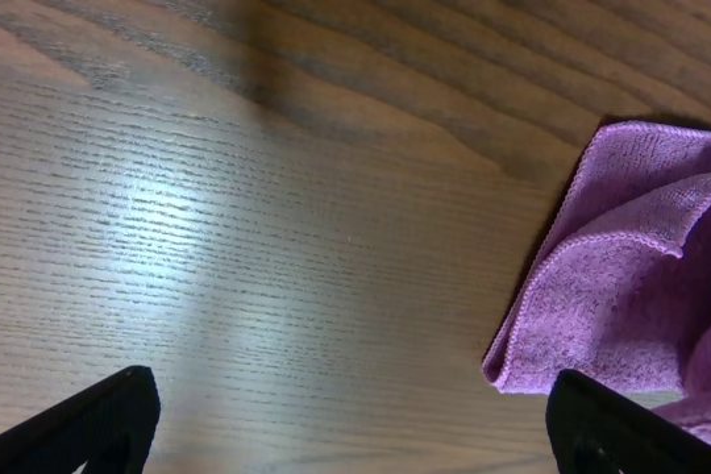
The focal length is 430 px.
Distance of the cloth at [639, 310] from the gripper fingertips? 196mm
